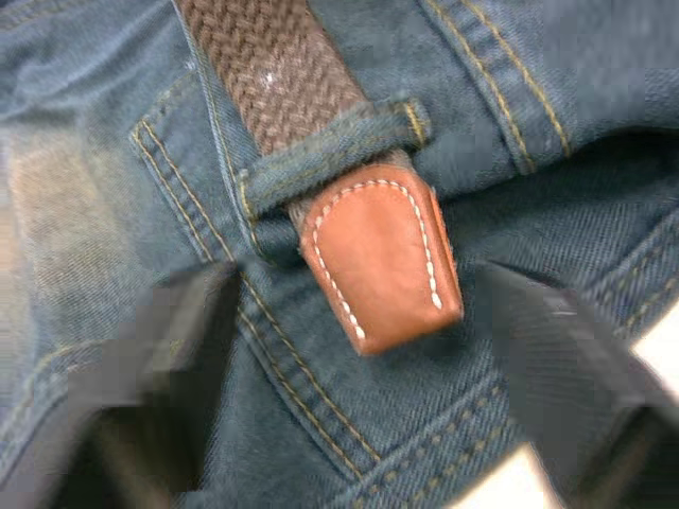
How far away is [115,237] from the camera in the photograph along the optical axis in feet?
0.43

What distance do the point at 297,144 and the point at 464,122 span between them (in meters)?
0.04

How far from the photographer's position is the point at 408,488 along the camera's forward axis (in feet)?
0.31

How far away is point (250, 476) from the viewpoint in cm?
10.1

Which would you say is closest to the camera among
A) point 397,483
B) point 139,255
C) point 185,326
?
point 185,326

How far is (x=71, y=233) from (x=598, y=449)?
0.15 m

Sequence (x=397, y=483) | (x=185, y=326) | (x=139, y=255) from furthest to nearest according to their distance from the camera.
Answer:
1. (x=139, y=255)
2. (x=397, y=483)
3. (x=185, y=326)

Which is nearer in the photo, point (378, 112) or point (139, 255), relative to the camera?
point (378, 112)

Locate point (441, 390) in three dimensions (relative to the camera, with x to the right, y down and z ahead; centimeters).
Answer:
(2.4, 3.2, 9.9)

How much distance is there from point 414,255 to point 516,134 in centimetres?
3.4

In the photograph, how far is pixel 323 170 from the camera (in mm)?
96

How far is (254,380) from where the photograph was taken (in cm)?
10.9

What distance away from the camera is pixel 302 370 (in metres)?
0.11

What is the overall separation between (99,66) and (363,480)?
16.0 centimetres

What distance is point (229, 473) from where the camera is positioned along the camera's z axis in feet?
0.33

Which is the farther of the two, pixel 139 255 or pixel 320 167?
pixel 139 255

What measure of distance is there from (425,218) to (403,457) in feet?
0.18

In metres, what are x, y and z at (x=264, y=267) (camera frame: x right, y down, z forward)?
(-0.020, 0.004, 0.114)

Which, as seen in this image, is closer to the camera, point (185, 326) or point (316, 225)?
point (185, 326)

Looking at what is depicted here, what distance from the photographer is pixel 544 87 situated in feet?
0.29

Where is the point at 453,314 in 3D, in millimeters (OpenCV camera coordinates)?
(24, 13, 87)

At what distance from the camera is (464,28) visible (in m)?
0.10
